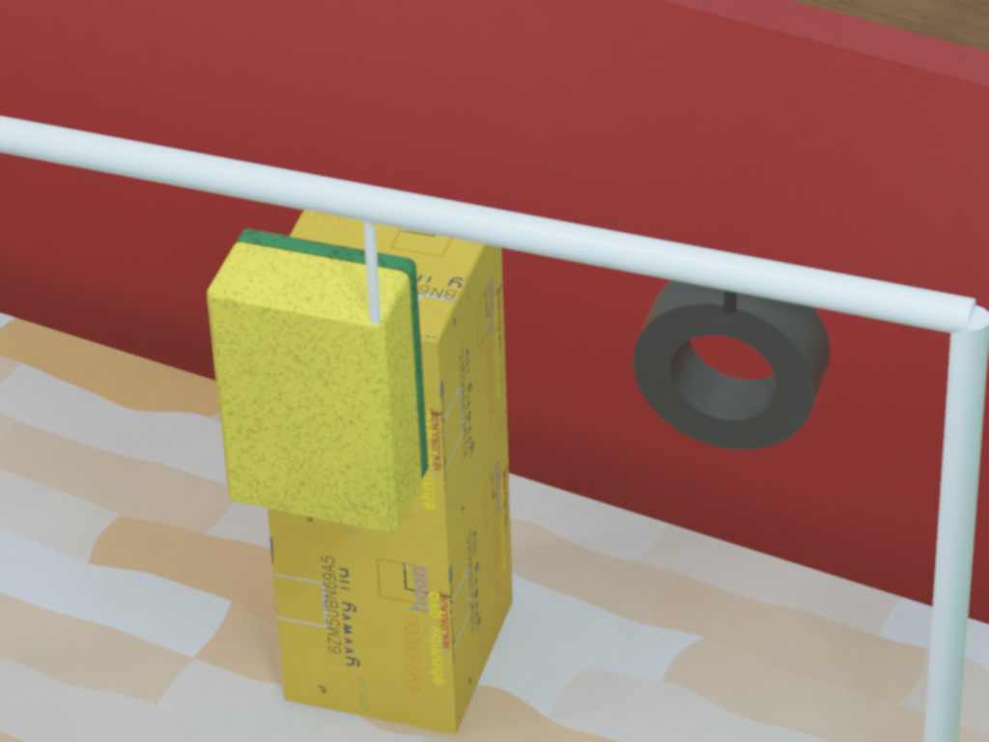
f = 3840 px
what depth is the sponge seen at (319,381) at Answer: roughly 1.17 m
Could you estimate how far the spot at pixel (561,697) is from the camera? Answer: roughly 1.42 m
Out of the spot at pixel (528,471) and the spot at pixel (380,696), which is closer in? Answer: the spot at pixel (380,696)
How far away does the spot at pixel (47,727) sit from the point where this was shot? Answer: roughly 1.42 m
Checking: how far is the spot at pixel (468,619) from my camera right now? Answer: roughly 1.40 m
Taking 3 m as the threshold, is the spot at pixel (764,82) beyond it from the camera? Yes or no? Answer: no
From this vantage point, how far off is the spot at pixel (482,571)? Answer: roughly 1.41 m
